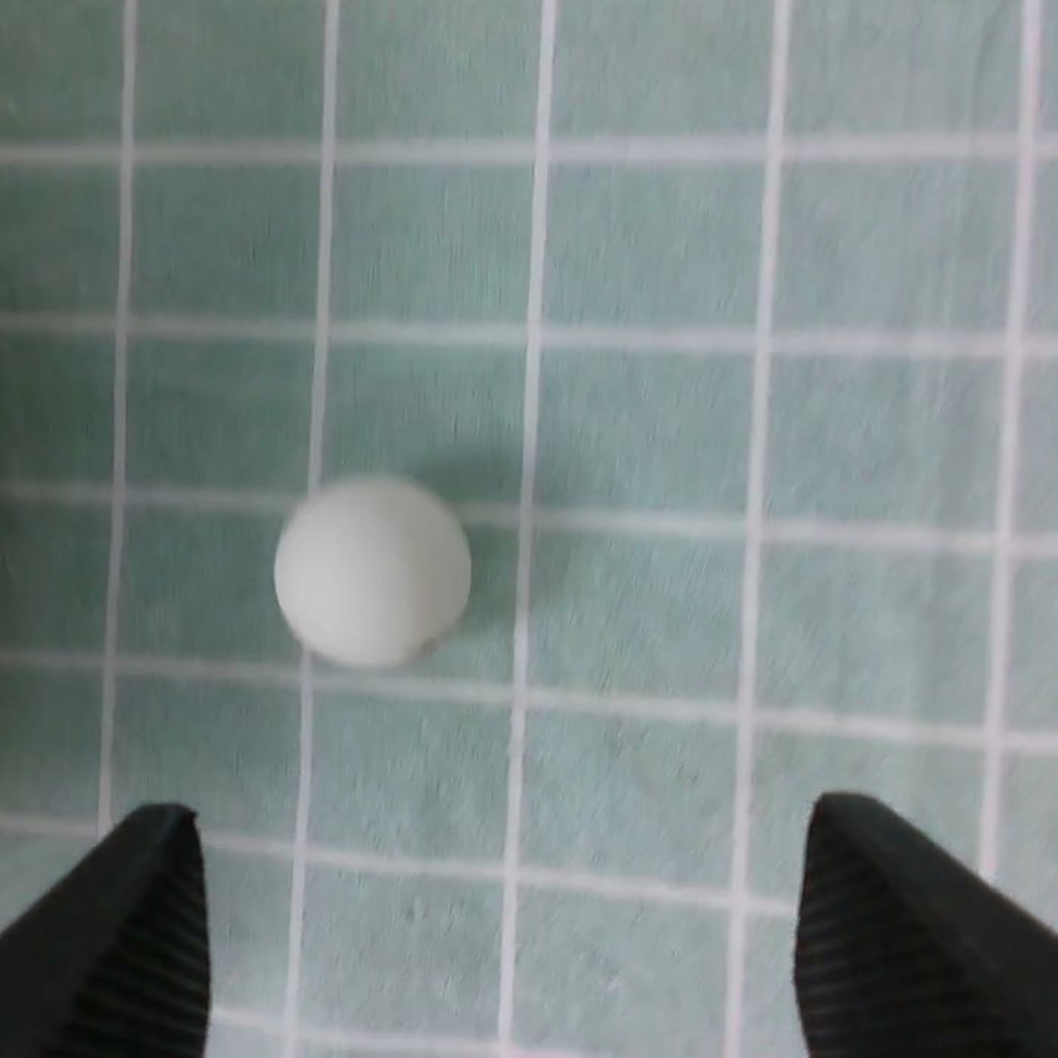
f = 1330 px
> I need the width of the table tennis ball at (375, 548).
approximately 4.0 centimetres
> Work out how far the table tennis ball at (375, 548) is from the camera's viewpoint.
approximately 26.4 centimetres
